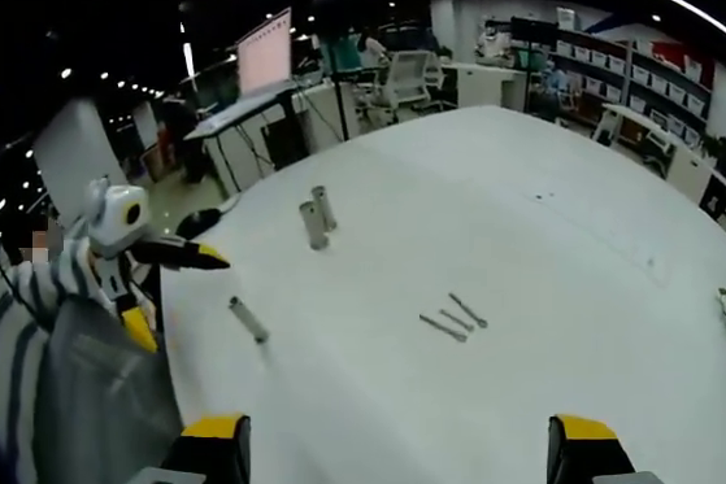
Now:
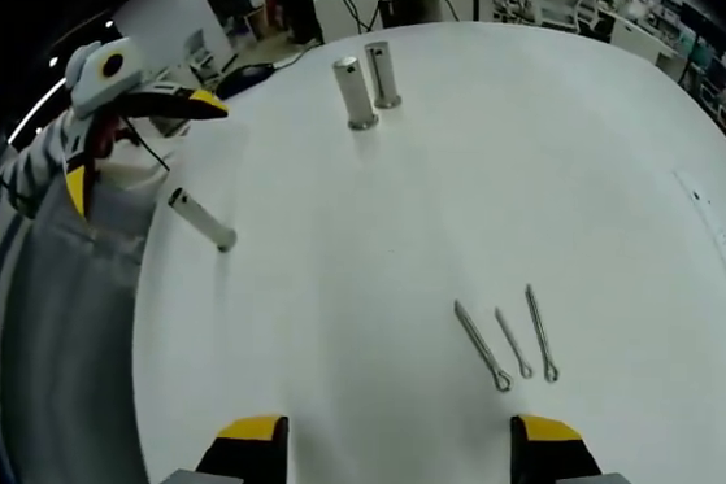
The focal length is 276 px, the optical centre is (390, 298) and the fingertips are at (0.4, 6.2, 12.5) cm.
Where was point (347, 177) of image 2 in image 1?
[328, 278]
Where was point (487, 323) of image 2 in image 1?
[439, 316]
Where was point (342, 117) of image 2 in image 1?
[304, 242]
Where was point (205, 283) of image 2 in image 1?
[255, 364]
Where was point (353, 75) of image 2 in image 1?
[314, 214]
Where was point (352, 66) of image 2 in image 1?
[312, 208]
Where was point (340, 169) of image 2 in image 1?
[321, 275]
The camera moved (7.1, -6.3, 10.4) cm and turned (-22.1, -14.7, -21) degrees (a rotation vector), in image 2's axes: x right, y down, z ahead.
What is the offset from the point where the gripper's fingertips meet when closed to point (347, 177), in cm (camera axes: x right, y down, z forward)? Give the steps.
Same point in image 1: (328, 278)
Lens distortion: small
With the camera's turn undone = (328, 278) rotated by (22.1, 14.7, 21) degrees = (429, 155)
Parallax in x = 429 - 347 = 82 px
Pixels from centre = 429 - 390 = 39 px
Depth = (focal length * move right - pixels from centre * move ahead) / parallax = (276 * 7.1 - 39 * 10.4) / 82 = (1959.6 - 405.6) / 82 = 1554 / 82 = 19.0 cm
Right of the camera ≈ -3.2 cm
Down from the camera ≈ -9.0 cm
From the fingertips = (right, down, depth) - fingertips = (-3.2, -9.0, 19.0) - (0.4, 6.2, 12.5) = (-3.6, -15.2, 6.5) cm
Between the fingers? no
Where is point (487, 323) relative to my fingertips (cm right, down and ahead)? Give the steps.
Same point in image 1: (439, 316)
Lens distortion: small
With the camera's turn undone = (439, 316) rotated by (22.1, 14.7, 21) degrees = (530, 239)
Parallax in y = 239 - 323 = -84 px
Pixels from centre = 239 - 298 = -59 px
Depth = (focal length * move down - pixels from centre * move ahead) / parallax = (276 * (-6.3) - (-59) * 10.4) / (-84) = (-1738.8 - (-613.6)) / (-84) = -1125.2 / (-84) = 13.4 cm
Right of the camera ≈ 4.9 cm
Down from the camera ≈ 1.3 cm
From the fingertips = (right, down, depth) - fingertips = (4.9, 1.3, 13.4) - (0.4, 6.2, 12.5) = (4.5, -4.9, 0.9) cm
Between the fingers? no
